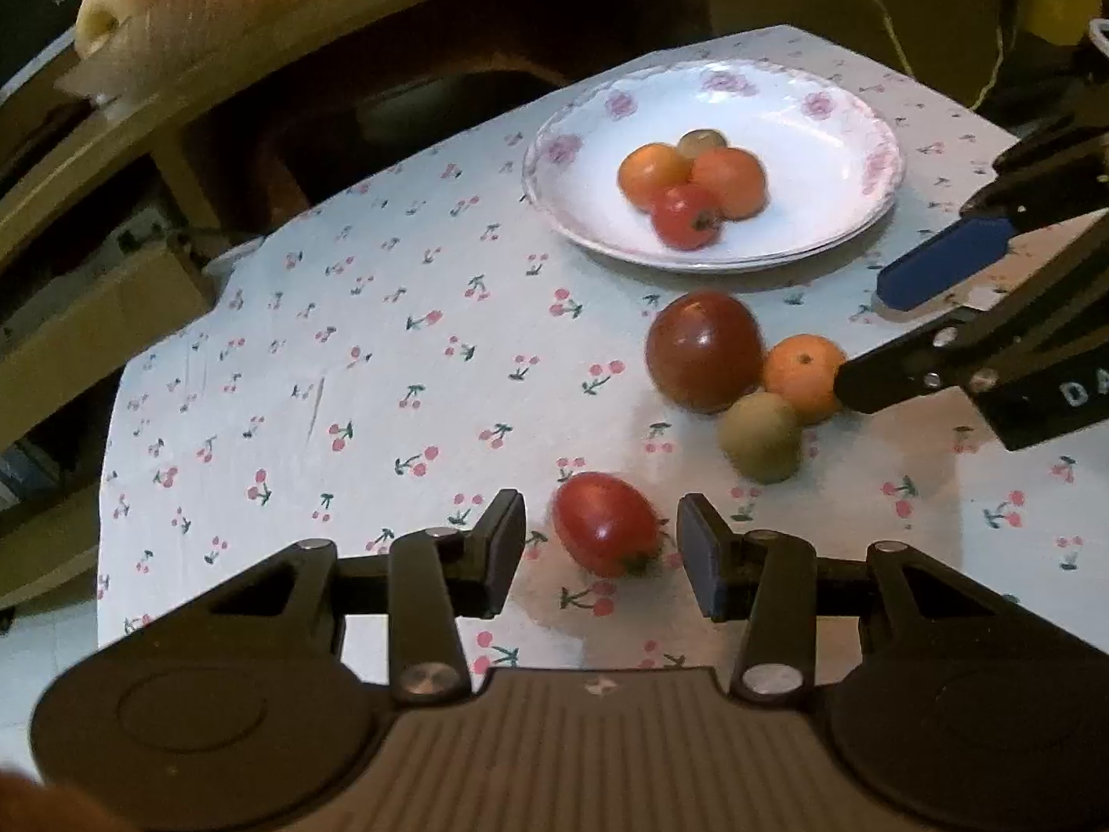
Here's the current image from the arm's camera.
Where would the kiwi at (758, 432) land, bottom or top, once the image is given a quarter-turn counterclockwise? Top
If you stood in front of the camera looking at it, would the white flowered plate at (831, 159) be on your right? No
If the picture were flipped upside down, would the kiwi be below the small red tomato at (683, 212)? No
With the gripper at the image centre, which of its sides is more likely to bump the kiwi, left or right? Right
